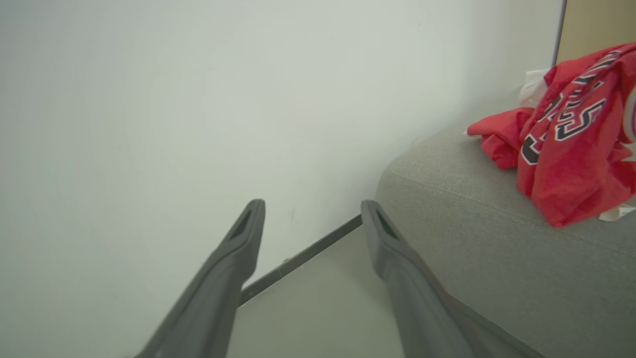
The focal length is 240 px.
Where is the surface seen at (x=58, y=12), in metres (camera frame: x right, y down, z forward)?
(-0.437, -0.301, 0.367)

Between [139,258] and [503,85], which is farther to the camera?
[503,85]

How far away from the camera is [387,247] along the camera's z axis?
78mm

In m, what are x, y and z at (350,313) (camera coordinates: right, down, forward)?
(0.089, 0.340, 0.658)

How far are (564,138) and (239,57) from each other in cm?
59.9

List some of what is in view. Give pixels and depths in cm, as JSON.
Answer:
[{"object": "pale wall", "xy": [198, 99], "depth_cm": 52.3}]

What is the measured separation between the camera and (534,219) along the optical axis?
0.346 metres

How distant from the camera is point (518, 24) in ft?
3.512

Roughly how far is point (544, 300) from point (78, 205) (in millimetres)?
841

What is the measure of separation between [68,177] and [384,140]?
85.1 centimetres

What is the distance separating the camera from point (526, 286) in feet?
1.175

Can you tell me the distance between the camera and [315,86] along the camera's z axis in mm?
654

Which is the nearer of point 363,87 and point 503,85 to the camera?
point 363,87

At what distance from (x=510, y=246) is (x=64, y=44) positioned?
2.675 ft

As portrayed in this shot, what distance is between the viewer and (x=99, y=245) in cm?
50.3

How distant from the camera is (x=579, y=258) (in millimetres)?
301

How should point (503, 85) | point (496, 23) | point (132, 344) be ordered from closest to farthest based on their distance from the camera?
point (132, 344)
point (496, 23)
point (503, 85)

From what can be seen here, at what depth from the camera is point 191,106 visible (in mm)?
520
